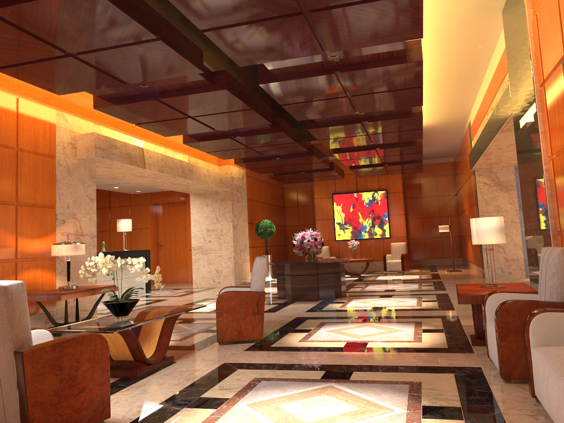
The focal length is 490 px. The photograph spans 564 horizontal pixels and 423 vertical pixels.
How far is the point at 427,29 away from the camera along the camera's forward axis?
23.9 feet

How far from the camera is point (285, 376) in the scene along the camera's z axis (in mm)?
4074

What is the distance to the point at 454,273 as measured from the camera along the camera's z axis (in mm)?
14382

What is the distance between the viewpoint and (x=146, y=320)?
14.0 ft

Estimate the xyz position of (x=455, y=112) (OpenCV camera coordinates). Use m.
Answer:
(4.37, -2.00, 12.29)

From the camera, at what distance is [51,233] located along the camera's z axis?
7593 millimetres

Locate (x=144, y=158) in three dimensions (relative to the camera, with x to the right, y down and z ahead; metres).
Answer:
(-2.76, -0.66, 9.76)

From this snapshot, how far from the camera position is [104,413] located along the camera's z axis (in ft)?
10.2

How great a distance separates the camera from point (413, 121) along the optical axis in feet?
30.4

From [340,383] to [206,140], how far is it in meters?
7.01

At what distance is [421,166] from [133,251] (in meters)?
8.79

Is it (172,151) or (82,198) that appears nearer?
(82,198)

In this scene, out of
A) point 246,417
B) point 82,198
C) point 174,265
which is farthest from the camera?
point 174,265

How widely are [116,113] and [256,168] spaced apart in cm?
655

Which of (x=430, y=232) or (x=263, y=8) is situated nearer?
(x=263, y=8)

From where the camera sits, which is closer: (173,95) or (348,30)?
(348,30)

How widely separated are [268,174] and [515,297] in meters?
11.9

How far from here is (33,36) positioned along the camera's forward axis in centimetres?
489

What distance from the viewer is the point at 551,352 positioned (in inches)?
112

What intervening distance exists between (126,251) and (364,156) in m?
6.52

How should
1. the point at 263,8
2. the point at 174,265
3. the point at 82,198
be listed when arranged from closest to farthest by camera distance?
the point at 263,8 → the point at 82,198 → the point at 174,265

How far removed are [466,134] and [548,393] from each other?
1197 centimetres

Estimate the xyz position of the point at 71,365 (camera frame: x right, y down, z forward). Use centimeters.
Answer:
(-127, 105, 295)
